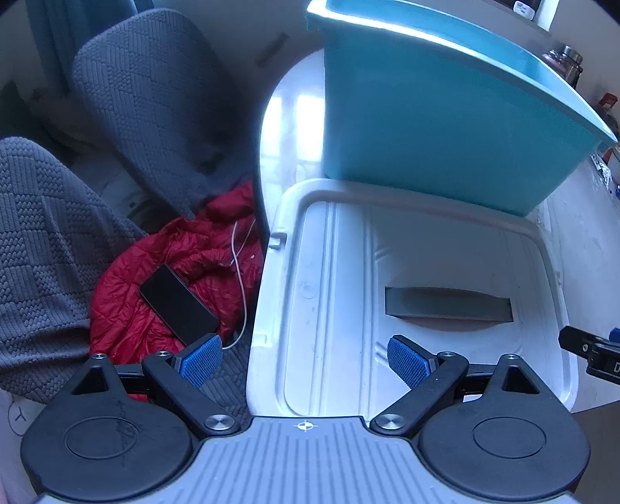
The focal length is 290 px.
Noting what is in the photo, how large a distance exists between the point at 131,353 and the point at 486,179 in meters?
0.579

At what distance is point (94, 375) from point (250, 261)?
463 millimetres

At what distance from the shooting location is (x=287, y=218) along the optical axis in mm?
230

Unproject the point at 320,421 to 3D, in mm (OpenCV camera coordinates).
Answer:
(3, 36, 61)

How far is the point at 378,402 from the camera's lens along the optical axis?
0.177m

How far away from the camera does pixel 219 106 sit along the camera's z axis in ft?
2.270

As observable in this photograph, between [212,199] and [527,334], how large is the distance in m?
0.639

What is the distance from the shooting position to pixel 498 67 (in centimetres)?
12.7

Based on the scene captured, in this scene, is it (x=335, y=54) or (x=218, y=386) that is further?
(x=218, y=386)

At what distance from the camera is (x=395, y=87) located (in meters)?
0.169

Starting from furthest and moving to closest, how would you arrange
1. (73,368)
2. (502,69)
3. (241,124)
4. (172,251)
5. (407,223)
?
(241,124), (172,251), (73,368), (407,223), (502,69)

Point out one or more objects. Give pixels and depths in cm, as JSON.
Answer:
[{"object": "black phone", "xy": [178, 304], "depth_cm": 50.6}, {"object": "red jacket", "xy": [187, 250], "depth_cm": 53.8}, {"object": "grey chair", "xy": [154, 97], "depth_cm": 49.2}, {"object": "teal plastic bin", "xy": [438, 116], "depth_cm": 18.3}]

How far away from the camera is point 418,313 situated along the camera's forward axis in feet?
0.684

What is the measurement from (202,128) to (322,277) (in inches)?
24.91

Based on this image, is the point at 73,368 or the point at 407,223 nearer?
the point at 407,223

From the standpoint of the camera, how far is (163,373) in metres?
0.080

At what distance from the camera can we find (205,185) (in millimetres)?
655

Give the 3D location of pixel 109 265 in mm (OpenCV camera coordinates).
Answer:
(-401, -4, 490)
